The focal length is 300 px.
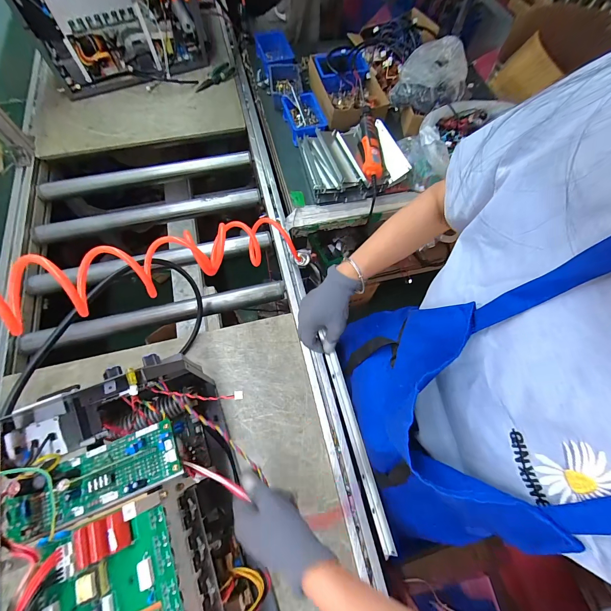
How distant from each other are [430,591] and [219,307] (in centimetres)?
86.2

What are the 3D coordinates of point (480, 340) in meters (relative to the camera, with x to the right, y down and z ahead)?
(0.143, 0.029, 0.242)

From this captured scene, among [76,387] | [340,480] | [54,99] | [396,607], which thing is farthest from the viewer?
[54,99]

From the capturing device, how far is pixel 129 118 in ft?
2.952

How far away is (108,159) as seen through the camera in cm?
93.9

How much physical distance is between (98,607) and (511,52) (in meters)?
1.731

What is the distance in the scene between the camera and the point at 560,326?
0.188m

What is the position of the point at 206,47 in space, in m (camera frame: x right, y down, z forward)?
(-0.342, -0.895, 1.026)

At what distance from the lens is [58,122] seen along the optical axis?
0.904m

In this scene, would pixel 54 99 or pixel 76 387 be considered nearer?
pixel 76 387

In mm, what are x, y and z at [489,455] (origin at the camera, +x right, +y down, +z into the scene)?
(148, 121, 238)

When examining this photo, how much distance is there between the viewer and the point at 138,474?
33.3 cm

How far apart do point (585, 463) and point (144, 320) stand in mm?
735

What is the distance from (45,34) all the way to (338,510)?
1.421m

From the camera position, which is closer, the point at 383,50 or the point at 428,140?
the point at 428,140

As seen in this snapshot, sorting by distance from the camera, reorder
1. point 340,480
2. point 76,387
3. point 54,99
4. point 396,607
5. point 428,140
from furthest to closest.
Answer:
point 54,99, point 428,140, point 340,480, point 76,387, point 396,607

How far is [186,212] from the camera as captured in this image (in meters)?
0.815

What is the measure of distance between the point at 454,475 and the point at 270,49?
1.255 m

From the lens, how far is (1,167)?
2.632 feet

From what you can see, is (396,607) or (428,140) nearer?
(396,607)

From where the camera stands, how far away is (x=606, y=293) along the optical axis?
166 millimetres

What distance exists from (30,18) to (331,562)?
4.548ft

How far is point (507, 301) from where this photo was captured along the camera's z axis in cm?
21.8
